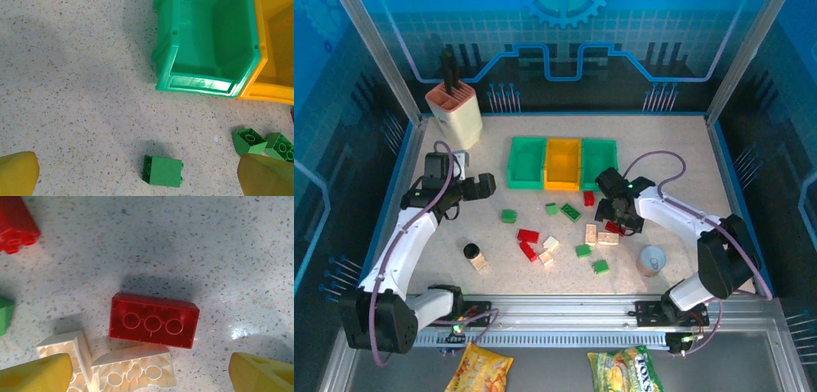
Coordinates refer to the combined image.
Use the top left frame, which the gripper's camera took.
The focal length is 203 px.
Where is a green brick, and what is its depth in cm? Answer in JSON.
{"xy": [163, 171], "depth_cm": 23.7}
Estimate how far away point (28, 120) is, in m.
0.245
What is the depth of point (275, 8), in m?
0.345
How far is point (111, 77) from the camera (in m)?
0.283
